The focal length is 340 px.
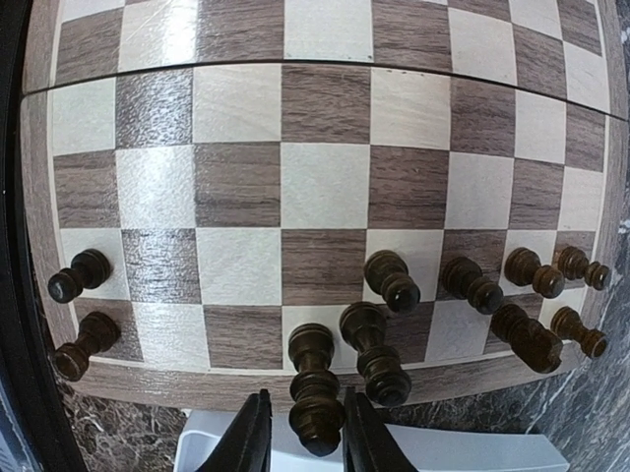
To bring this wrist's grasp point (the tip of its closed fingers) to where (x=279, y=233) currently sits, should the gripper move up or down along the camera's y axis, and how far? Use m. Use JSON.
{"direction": "up", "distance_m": 0.053}

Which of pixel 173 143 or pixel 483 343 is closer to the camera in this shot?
pixel 173 143

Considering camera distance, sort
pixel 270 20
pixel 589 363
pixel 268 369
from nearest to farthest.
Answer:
pixel 270 20 → pixel 268 369 → pixel 589 363

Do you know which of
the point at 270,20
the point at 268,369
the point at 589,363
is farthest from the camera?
the point at 589,363

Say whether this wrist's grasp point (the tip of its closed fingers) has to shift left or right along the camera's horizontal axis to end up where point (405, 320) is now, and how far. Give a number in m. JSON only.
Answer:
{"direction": "right", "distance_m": 0.039}

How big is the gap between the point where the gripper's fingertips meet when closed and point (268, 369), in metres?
0.04

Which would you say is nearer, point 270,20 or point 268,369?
point 270,20

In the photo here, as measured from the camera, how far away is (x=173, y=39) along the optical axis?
0.10 meters

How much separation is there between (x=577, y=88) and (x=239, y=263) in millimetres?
166

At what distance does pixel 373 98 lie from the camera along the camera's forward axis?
0.354 ft

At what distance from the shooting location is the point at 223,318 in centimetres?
12.5

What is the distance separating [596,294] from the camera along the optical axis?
0.13 metres

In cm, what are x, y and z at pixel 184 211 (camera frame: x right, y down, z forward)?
(-4.3, -0.9, 11.4)

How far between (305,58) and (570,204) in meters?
0.13

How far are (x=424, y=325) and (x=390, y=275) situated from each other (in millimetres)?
42

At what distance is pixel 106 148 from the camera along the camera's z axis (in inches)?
4.19

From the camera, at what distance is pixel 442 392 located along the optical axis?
0.14 meters

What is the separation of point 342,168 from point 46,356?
199 mm

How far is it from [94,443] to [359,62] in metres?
0.27

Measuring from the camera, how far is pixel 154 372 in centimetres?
13.0

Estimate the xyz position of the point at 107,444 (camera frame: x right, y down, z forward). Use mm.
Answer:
(-134, 141, 171)

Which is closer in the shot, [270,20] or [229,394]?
[270,20]

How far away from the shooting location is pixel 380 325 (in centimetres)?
11.8

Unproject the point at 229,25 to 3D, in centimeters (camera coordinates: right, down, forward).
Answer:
(-2.6, -7.3, 9.9)

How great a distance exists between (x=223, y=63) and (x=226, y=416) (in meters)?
0.15

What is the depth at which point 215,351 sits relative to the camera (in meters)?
0.13

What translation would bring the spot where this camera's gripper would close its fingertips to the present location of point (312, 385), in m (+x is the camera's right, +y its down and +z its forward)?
(0.002, -0.006, 0.003)
